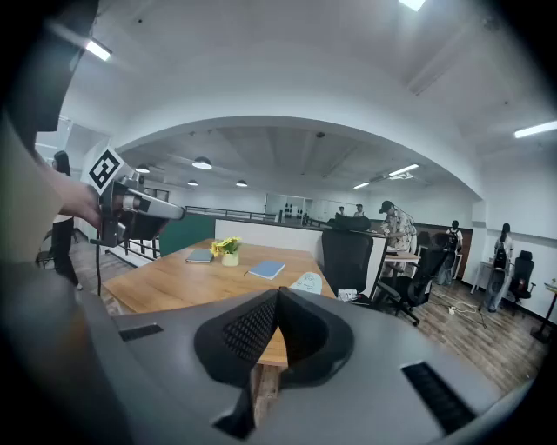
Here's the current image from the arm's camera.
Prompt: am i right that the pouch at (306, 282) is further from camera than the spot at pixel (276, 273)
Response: no

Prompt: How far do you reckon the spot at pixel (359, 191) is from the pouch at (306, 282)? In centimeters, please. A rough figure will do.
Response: approx. 613 centimeters

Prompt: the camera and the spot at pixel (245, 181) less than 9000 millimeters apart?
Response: yes

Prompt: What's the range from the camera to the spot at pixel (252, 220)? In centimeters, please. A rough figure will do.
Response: approx. 123 centimeters

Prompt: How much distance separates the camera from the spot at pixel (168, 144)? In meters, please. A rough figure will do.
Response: approx. 3.02 meters

